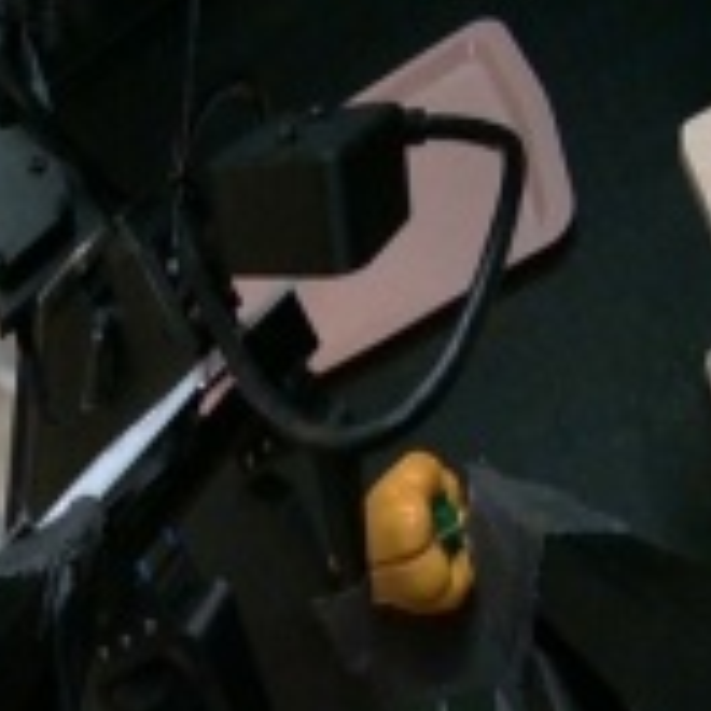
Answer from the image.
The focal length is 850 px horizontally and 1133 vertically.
### How much farther away does point <115, 88> sit than point <519, 331>? I need it in inches. Roughly is fine.
11

### Is point <654, 595> nearer to the point the photo was taken from than point <654, 525>? Write 1 for yes and 0 for no.
1

### What's the z-distance of point <670, 2> from the camera? I need it in inches. Roughly is fine.
19

